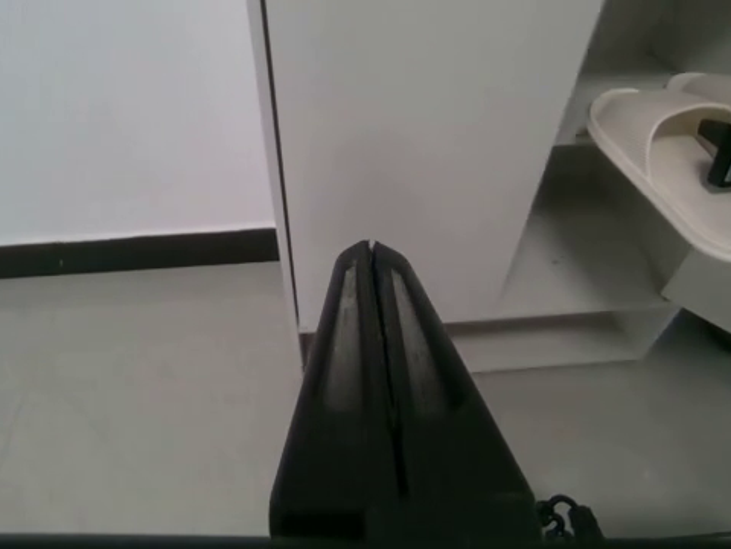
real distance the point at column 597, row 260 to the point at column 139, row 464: 59.6 cm
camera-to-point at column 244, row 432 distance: 58.8 cm
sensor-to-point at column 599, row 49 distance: 59.3 cm
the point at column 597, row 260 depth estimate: 61.3 cm
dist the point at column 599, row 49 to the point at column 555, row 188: 17.3 cm
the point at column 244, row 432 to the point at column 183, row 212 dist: 30.9 cm
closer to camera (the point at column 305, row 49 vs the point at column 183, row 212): The point at column 305, row 49
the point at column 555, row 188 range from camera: 68.6 cm
